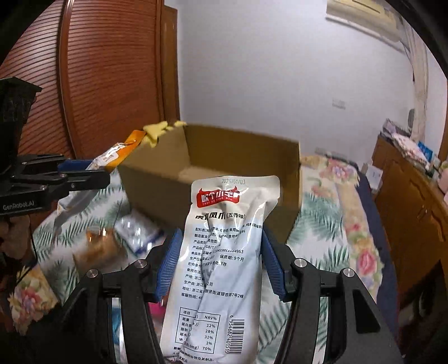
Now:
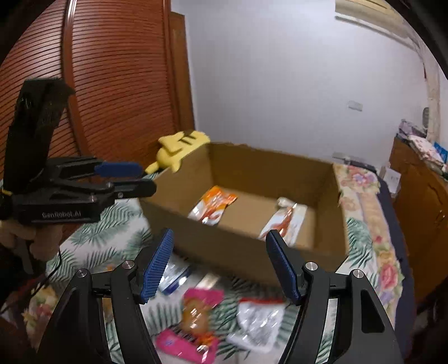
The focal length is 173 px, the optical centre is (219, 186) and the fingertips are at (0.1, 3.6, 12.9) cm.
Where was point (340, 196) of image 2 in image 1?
[300, 169]
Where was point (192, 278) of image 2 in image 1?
[161, 240]
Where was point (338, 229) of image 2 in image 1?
[297, 187]
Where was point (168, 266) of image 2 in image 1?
[140, 230]
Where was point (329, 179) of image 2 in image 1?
[294, 155]
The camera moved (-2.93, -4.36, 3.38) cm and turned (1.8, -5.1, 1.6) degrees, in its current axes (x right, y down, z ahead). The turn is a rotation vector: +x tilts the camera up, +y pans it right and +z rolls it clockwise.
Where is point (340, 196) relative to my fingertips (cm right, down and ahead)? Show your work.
In image 1: (300, 169)
Lens distortion: too large to triangulate
Estimated depth ≈ 21.0 cm
Right of the camera ≈ 18.0 cm
Down from the camera ≈ 1.5 cm
From the fingertips = (right, down, depth) - fingertips = (18.0, 1.5, 21.0) - (0.1, 3.6, 12.9) = (17.9, -2.1, 8.1) cm
Between the fingers? no
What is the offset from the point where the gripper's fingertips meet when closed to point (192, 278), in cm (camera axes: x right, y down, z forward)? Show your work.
In image 1: (161, 240)
Lens distortion: too large to triangulate
Estimated depth ≈ 24.4 cm
Right of the camera ≈ -4.2 cm
Down from the camera ≈ 14.6 cm
From the fingertips = (right, down, depth) - fingertips = (-4.2, 14.6, 24.4) - (0.1, 3.6, 12.9) = (-4.3, 11.0, 11.5) cm
Between the fingers? no
